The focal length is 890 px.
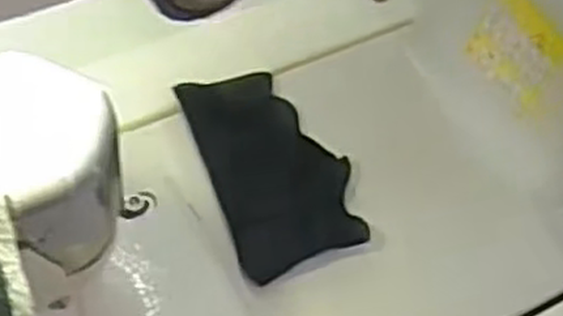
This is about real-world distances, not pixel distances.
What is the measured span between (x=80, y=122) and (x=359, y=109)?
0.24 meters

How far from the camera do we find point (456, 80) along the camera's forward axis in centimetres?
46.5

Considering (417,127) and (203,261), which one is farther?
(417,127)

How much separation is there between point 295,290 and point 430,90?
13.2 centimetres

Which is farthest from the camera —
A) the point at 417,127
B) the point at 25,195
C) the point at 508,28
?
the point at 417,127

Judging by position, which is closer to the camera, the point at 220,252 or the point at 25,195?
the point at 25,195

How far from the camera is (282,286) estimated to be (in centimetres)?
42.7

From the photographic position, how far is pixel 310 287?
0.43 meters

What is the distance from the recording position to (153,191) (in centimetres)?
44.0

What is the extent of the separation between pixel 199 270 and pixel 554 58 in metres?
0.19

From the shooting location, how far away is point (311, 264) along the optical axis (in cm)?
43.4

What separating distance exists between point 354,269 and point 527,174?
0.10m

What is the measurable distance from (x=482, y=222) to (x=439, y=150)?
0.142 ft

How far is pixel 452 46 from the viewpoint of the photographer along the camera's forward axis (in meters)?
0.46

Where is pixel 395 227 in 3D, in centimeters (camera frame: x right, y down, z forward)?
(5.8, 3.6, 45.0)

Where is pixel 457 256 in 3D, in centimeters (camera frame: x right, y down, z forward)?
(9.0, 5.0, 45.2)

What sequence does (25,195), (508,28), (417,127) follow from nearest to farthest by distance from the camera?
(25,195) → (508,28) → (417,127)

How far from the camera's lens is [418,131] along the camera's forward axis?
46.9 cm

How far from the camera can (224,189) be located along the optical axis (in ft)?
1.45

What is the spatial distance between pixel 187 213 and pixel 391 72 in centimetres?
13.8

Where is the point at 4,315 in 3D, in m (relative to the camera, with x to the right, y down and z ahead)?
(-0.071, 0.040, 0.226)

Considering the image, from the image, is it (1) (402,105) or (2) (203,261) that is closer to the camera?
(2) (203,261)

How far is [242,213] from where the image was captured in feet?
1.43
